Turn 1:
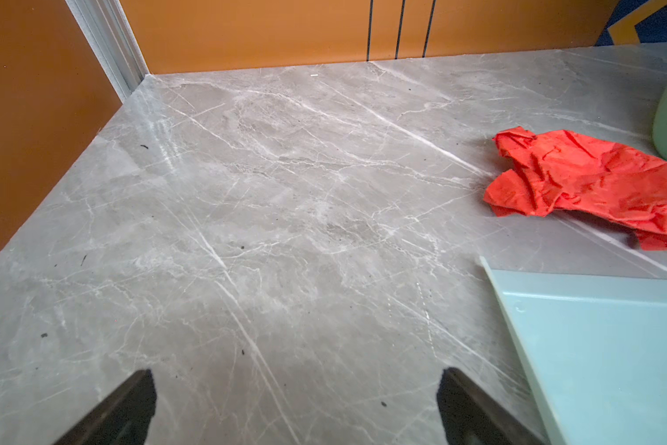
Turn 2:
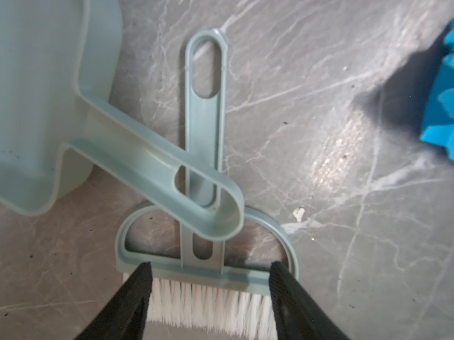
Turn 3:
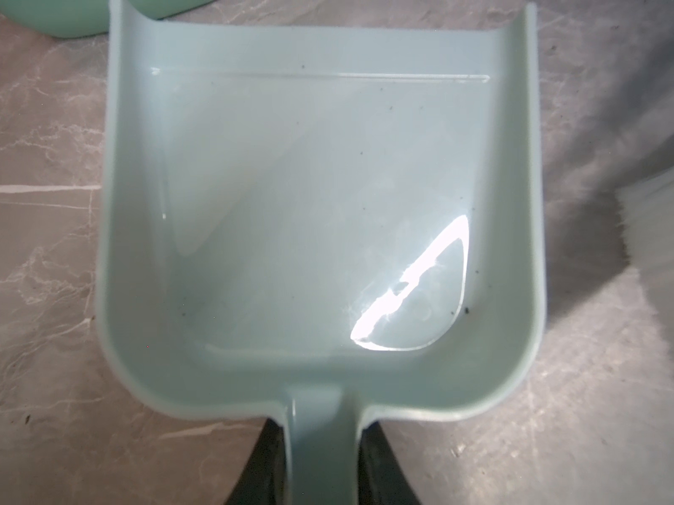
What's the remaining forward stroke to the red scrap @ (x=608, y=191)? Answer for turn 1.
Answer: 11.3 centimetres
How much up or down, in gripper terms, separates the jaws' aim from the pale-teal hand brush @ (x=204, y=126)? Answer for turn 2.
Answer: up by 5.8 centimetres
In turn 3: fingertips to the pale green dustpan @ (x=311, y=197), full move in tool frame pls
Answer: left by 0.3 centimetres, up by 5.7 centimetres, forward by 3.7 centimetres
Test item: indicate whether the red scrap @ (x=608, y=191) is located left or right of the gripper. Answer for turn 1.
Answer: right
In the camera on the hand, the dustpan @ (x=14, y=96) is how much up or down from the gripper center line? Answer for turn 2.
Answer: up by 6.9 centimetres
